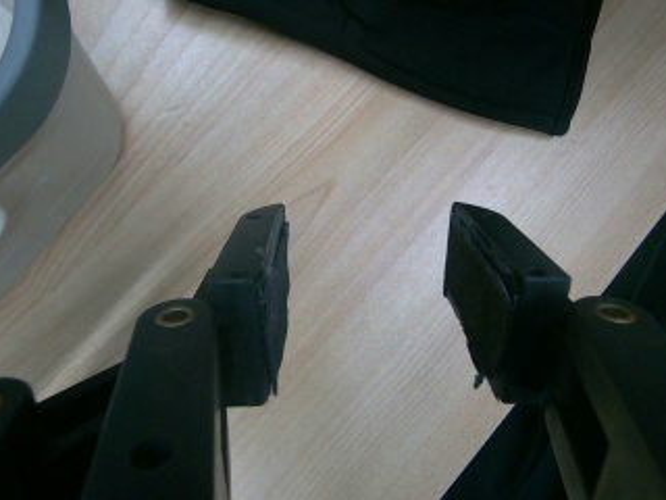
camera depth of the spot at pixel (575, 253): 0.204 meters
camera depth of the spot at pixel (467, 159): 0.197 meters
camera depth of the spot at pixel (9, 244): 0.136 meters
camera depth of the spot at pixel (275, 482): 0.181 meters
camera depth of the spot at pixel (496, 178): 0.199 meters
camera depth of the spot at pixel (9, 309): 0.168 meters
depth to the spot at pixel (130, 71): 0.176 meters
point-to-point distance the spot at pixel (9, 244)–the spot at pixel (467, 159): 0.172 meters
